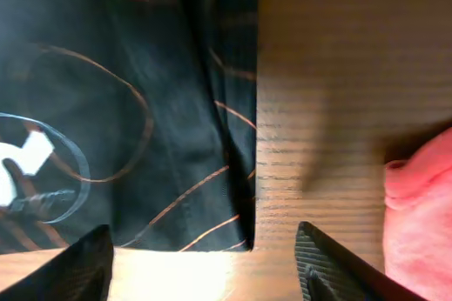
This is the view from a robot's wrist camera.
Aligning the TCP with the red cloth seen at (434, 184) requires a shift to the right.
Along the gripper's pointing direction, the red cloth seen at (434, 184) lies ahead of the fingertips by 0.006 m.
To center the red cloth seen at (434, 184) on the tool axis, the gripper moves 0.076 m to the right and 0.021 m up.
